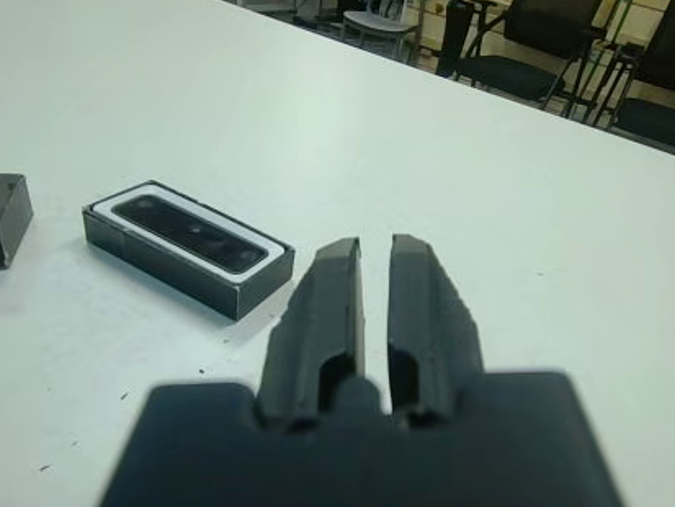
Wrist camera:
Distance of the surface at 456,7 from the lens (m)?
2.470 m.
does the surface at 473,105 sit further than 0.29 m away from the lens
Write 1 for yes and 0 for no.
1
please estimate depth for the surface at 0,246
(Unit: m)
0.247 m.
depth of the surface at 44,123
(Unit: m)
0.391 m.
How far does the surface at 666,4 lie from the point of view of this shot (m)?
2.285 m.
